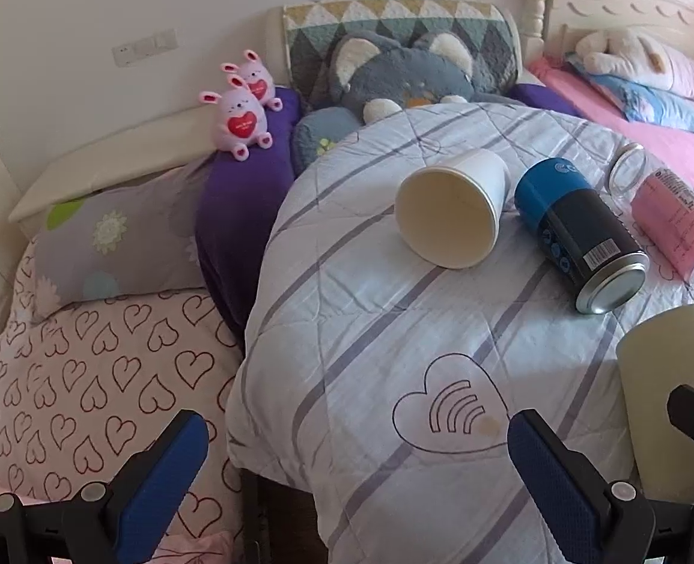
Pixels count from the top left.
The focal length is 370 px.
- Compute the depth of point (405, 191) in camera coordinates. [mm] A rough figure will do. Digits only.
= 245
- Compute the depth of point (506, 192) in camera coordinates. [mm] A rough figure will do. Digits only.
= 267
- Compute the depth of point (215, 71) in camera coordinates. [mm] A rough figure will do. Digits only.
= 1091
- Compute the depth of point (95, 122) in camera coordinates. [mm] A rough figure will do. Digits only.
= 1142
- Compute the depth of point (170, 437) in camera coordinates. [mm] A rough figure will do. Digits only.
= 88
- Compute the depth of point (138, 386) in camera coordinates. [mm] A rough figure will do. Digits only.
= 691
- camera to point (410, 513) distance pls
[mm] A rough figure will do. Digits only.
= 162
